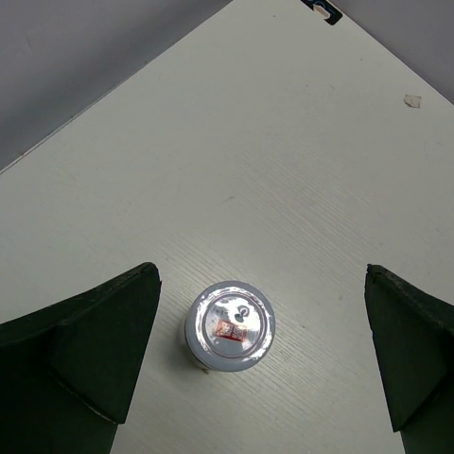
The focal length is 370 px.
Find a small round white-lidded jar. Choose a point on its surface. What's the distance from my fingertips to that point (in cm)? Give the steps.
Where the fingertips would meet: at (260, 272), depth ≈ 14.9 cm
Small round white-lidded jar: at (227, 333), depth ≈ 24.8 cm
Ahead = object depth − fingertip depth = 24.8 − 14.9 = 9.9 cm
Right of the fingertips ≈ -2.6 cm
Down from the fingertips ≈ 5.2 cm
Distance = √(ahead² + right² + down²) = √(9.9² + (-2.6)² + 5.2²) = 11.5 cm
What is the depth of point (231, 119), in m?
0.418
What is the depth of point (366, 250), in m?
0.415
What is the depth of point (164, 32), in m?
0.447
